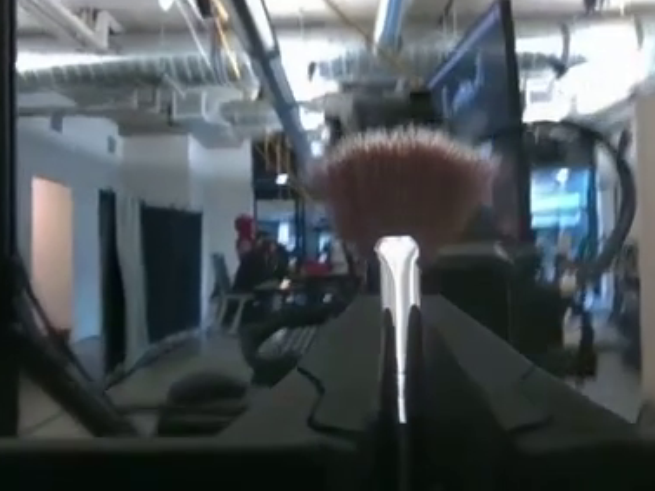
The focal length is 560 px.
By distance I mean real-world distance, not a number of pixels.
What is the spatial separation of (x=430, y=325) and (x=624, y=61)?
496.7cm

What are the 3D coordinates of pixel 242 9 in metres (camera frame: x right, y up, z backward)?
(-0.423, 1.185, -2.796)

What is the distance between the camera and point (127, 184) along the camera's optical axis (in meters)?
4.894

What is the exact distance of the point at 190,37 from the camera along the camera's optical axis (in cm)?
429.8

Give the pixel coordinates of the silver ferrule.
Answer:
[402, 285]

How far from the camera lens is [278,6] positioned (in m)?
3.781

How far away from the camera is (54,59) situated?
168.02 inches

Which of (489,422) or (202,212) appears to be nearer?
(489,422)

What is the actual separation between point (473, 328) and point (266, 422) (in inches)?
1.64

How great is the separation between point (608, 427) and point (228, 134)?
514.5 cm

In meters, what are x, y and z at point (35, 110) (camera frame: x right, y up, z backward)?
(-2.469, 1.152, -4.817)

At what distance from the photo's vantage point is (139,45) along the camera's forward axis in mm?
4277

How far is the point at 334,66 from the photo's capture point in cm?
430.2

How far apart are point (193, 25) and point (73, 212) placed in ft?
6.313

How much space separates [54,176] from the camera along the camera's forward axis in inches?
190.63

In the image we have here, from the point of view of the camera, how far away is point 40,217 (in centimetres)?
478.1

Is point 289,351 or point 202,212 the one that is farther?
point 202,212

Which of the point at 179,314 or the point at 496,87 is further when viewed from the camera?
the point at 179,314
